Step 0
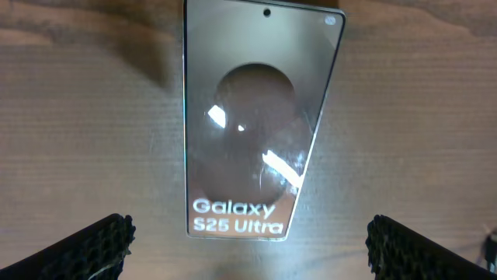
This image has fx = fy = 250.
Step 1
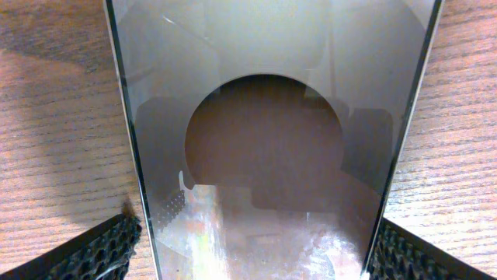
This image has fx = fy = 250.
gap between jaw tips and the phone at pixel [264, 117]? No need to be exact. around 2 inches
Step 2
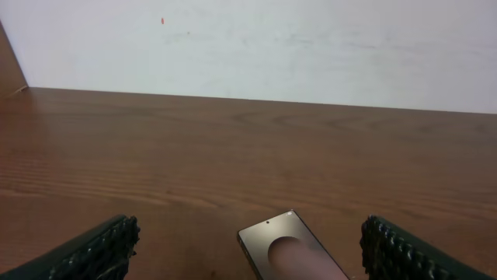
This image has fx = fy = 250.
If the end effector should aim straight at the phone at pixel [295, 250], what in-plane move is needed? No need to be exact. right 2 inches and down 6 inches
